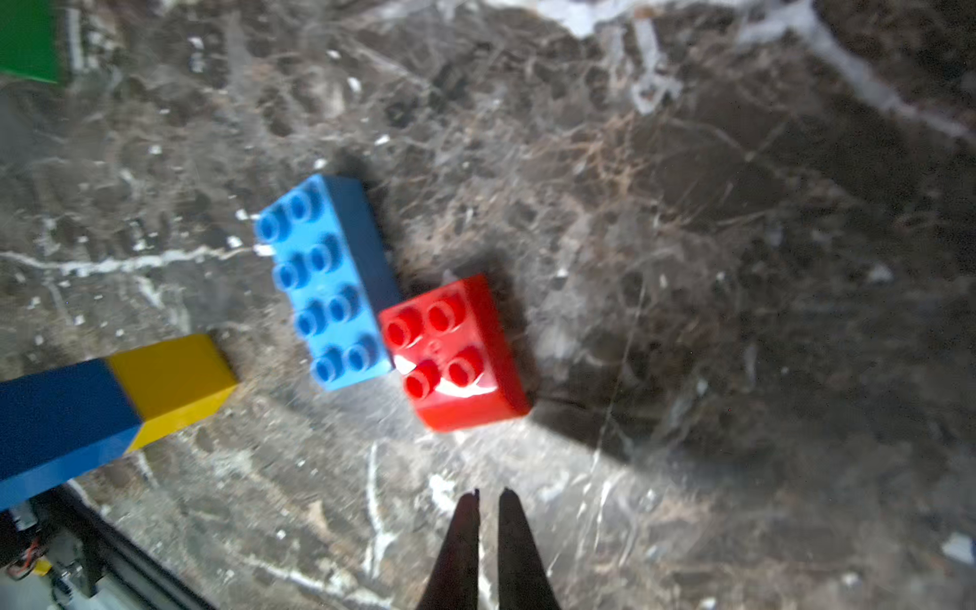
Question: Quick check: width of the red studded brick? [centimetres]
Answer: About 3.5 cm.

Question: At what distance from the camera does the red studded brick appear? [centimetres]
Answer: About 10.4 cm.

